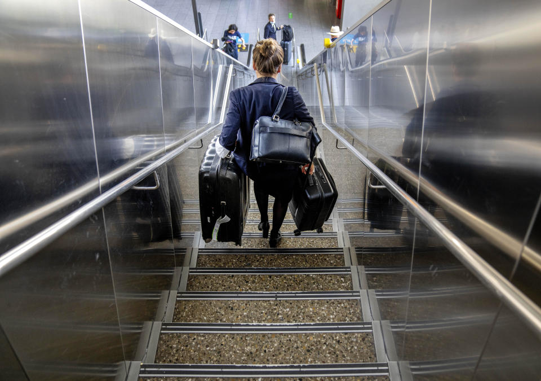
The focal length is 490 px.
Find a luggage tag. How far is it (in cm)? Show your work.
Pixel: (220, 222)
Edges: (214, 240), (225, 202)
Size in the image = √((225 - 214)² + (240 - 202)²) = 40 px
Real size ≈ 24.6 cm
Depth = focal length × real size / size in the image = 490 × 24.6 / 40 = 301.4 cm
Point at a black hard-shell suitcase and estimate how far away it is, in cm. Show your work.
Pixel: (222, 197)
Edges: (217, 135), (226, 241)
Size in the image = √((226 - 217)² + (241 - 135)²) = 106 px
Real size ≈ 67.0 cm
Depth = focal length × real size / size in the image = 490 × 67.0 / 106 = 309.7 cm
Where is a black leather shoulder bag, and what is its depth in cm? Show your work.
Pixel: (282, 139)
Edges: (252, 136), (320, 141)
Size in the image = √((320 - 252)² + (141 - 136)²) = 68 px
Real size ≈ 39.1 cm
Depth = focal length × real size / size in the image = 490 × 39.1 / 68 = 281.8 cm
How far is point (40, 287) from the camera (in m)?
1.621
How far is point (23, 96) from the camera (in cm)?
154.0
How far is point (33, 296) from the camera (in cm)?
159.1
